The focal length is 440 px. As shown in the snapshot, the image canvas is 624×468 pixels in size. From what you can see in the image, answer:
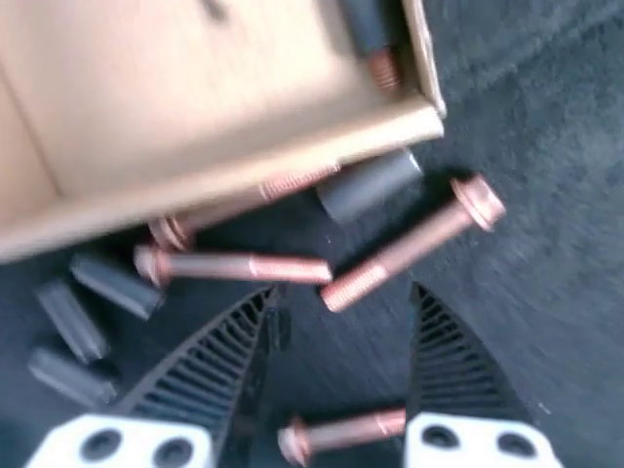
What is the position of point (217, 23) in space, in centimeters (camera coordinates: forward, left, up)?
(16.1, 3.2, 7.4)

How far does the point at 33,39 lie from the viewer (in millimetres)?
167

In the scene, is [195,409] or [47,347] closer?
[195,409]

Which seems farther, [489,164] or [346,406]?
[346,406]

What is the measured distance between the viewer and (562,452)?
189mm

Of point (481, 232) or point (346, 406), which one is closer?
point (481, 232)

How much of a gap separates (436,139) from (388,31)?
4.0 cm

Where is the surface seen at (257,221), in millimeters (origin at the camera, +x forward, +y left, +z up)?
(191, 21, 2)

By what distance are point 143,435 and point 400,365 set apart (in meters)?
0.143

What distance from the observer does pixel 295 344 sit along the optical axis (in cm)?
20.7

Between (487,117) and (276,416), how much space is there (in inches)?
6.72

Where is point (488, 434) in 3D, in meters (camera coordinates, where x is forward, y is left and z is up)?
(0.079, -0.032, -0.037)

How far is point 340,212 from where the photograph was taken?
171mm

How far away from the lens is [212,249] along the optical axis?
20.1 cm

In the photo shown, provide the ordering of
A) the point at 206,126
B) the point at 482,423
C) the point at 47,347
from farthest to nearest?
the point at 47,347, the point at 206,126, the point at 482,423

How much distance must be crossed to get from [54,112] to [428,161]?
5.77 inches

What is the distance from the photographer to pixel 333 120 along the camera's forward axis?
168mm

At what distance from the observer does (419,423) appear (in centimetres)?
8.2

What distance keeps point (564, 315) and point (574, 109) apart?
76mm

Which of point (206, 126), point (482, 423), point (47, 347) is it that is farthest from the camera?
point (47, 347)

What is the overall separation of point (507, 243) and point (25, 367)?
0.813 feet

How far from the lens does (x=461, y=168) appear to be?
16.1 cm

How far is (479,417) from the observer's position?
3.24 inches
